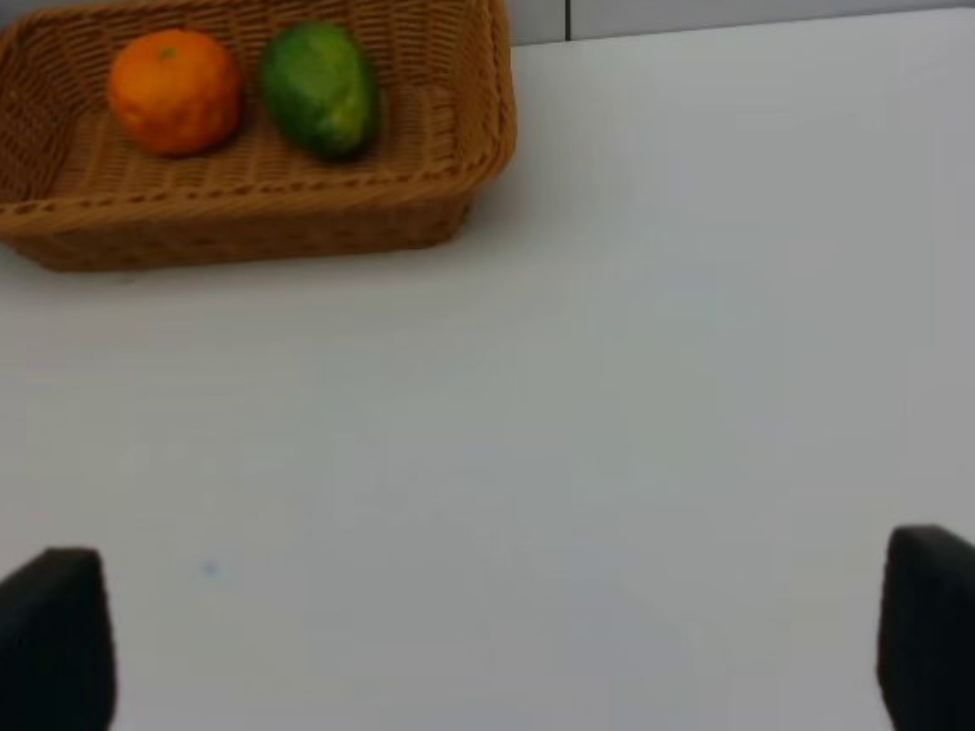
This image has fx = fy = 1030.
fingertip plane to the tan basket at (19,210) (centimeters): 37
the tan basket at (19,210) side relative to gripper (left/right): left
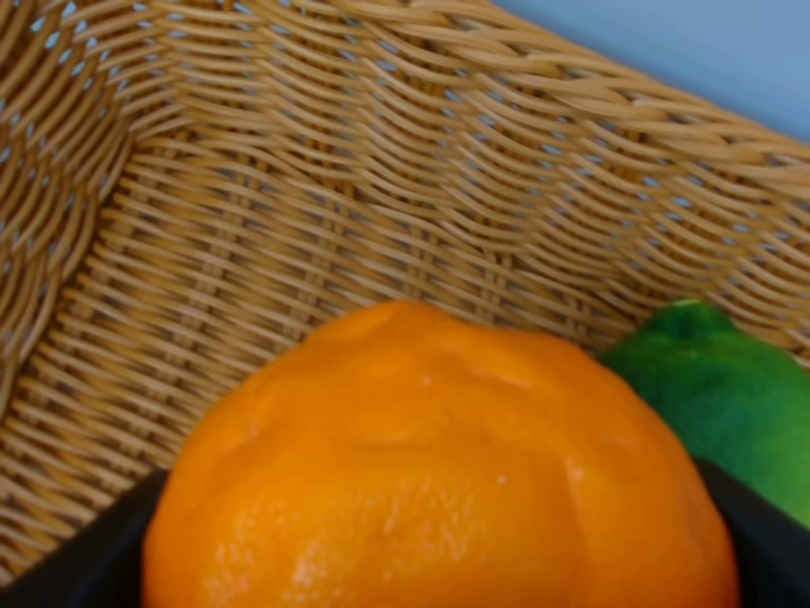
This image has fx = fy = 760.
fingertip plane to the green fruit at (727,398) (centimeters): 4
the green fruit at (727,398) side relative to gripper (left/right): right
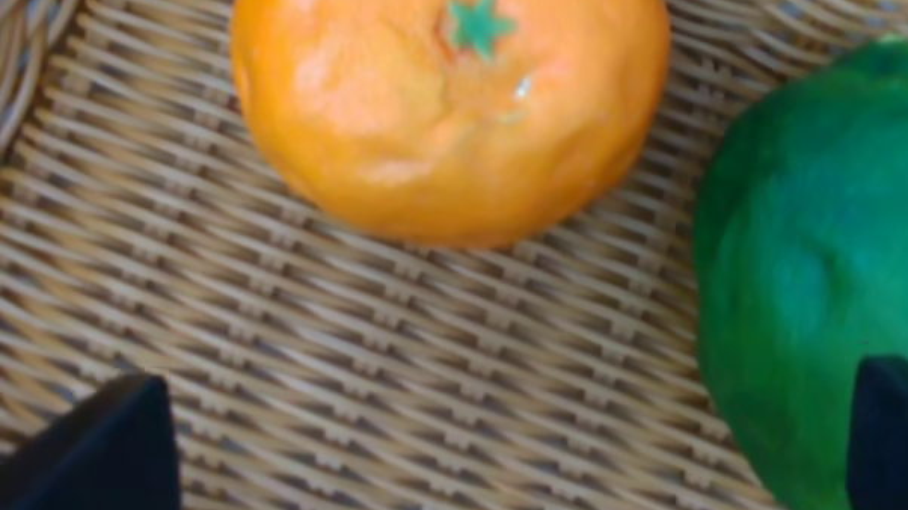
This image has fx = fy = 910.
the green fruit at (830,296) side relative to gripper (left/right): right
